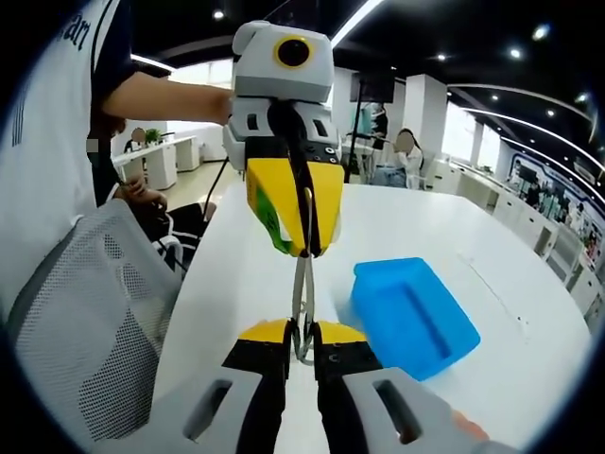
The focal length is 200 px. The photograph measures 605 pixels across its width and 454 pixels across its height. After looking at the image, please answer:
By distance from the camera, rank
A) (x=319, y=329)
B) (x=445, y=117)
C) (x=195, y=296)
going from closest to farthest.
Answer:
(x=319, y=329), (x=195, y=296), (x=445, y=117)

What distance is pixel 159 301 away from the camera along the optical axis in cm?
21.8

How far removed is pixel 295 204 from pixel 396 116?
487.8 cm

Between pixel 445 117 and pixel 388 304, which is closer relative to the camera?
pixel 388 304

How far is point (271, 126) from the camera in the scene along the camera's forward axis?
0.125 meters

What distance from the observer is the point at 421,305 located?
0.811 feet

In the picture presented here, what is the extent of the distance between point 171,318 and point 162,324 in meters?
0.027

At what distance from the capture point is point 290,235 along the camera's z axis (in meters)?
0.079

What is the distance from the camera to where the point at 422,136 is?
318.8 cm

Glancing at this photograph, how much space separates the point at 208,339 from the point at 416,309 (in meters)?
0.283

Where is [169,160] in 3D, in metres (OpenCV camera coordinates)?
(-2.226, -1.184, 2.629)

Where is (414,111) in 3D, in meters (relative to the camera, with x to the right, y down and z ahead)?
(2.295, -2.497, 3.128)

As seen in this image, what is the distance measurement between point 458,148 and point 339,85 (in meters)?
3.295

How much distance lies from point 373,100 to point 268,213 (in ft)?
6.280

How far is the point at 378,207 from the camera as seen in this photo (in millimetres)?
557

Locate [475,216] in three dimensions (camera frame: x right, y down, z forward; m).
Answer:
(0.739, -0.066, 0.621)

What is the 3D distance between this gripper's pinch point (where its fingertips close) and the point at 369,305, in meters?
0.112

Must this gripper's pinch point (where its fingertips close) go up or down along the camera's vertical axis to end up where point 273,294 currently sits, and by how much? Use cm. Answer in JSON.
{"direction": "down", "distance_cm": 2.5}

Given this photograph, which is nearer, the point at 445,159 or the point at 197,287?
the point at 197,287

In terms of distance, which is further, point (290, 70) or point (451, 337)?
point (451, 337)

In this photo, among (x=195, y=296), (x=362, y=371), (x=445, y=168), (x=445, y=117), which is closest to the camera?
(x=362, y=371)

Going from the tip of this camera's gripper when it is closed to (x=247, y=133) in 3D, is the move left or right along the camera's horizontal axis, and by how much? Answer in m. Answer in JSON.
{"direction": "left", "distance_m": 0.037}

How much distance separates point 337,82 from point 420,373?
181.54 inches

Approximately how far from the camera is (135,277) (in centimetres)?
19.0

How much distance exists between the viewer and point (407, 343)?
197 millimetres

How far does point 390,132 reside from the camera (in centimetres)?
381.3

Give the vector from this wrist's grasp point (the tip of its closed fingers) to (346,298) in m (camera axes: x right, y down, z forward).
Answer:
(0.056, 0.033, 0.143)
